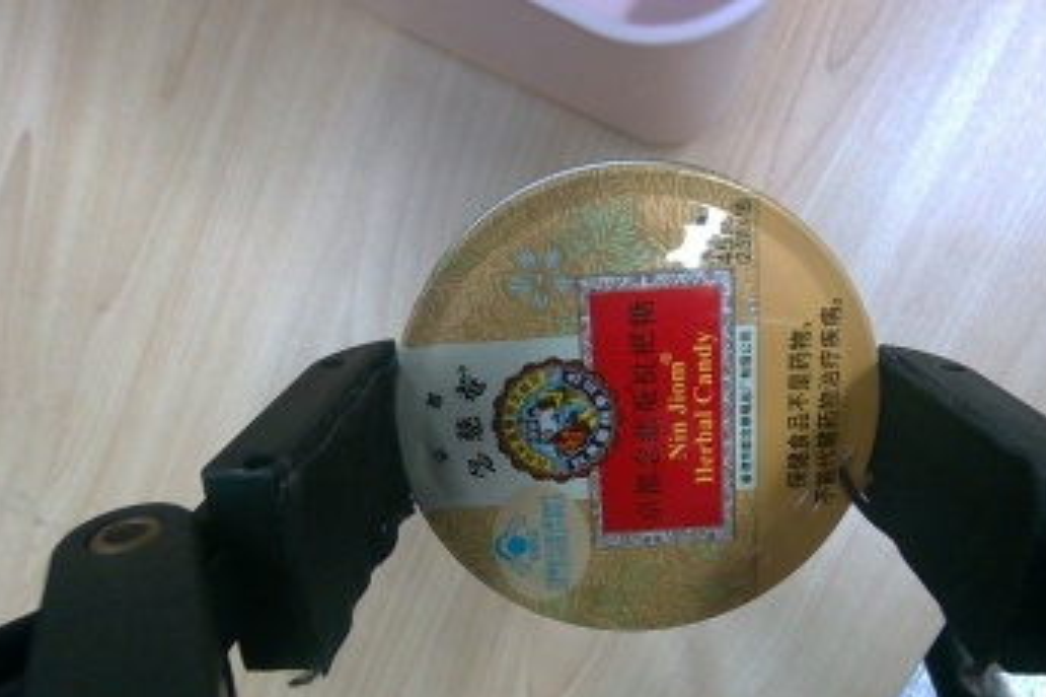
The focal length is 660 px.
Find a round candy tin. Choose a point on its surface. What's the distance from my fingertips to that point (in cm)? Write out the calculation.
Where the fingertips would meet: at (628, 409), depth ≈ 11.4 cm
Round candy tin: at (637, 381), depth ≈ 8.9 cm
Forward = object depth - fingertip depth = 8.9 - 11.4 = -2.5 cm
Right of the fingertips ≈ -0.1 cm
Down from the fingertips ≈ -0.5 cm
Distance = √(forward² + right² + down²) = √((-2.5)² + (-0.1)² + (-0.5)²) = 2.6 cm
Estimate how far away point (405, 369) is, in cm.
9.1
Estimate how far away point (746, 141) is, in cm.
22.7
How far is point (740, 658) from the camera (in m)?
0.26
